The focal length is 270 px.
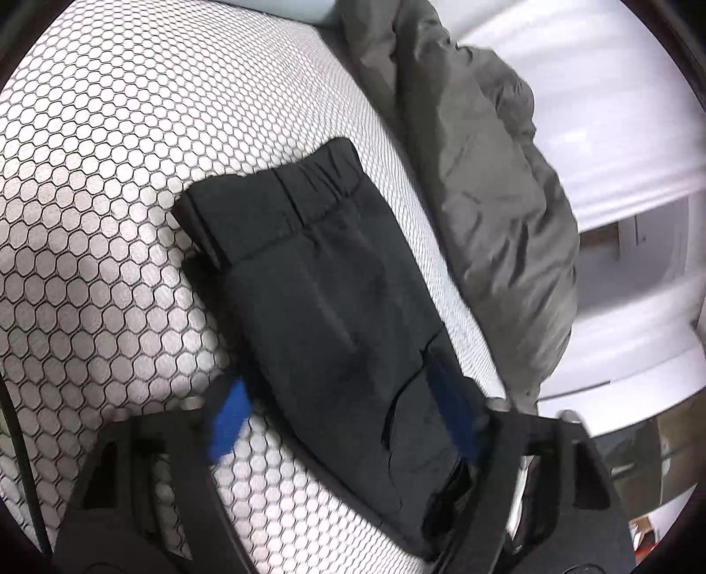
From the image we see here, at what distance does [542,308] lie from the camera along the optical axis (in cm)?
50.8

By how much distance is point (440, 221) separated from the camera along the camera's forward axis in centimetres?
49.0

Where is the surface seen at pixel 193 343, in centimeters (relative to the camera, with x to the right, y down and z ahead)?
(-7.1, 2.8, 11.0)

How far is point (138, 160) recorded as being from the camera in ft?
0.327

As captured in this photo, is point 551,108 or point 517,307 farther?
point 551,108

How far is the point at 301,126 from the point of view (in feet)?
0.725

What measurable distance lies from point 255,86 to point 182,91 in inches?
3.02

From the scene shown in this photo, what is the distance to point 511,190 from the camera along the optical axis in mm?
476

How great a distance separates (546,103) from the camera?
989 millimetres

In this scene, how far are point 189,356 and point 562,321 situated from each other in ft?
2.492

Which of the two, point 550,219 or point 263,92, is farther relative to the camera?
point 550,219

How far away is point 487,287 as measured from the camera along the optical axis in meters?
0.516

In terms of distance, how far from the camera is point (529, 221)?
513mm

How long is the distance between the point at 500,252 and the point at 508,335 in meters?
0.207

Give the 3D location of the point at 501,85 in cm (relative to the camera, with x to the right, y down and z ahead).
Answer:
(34.3, -43.9, 41.5)

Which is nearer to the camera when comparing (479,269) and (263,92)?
(263,92)

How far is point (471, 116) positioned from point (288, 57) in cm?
34.8
